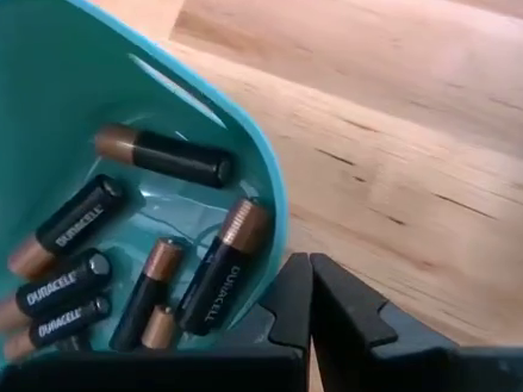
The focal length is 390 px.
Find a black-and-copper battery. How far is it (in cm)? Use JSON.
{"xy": [193, 162], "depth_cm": 13.1}
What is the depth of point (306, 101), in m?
0.144
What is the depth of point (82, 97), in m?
0.138
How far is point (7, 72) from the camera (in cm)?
12.3
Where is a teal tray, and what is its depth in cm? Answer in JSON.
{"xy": [39, 72], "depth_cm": 12.7}
